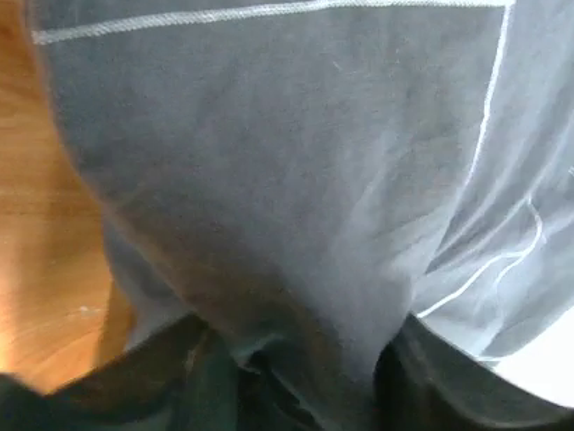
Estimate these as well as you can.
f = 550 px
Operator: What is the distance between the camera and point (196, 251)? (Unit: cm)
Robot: 10.4 cm
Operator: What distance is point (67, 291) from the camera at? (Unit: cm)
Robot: 15.9 cm
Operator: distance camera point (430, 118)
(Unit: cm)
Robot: 11.7 cm
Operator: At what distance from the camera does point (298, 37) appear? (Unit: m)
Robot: 0.098 m
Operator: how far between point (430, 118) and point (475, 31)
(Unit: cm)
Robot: 2.1 cm
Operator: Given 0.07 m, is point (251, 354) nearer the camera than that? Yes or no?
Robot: No
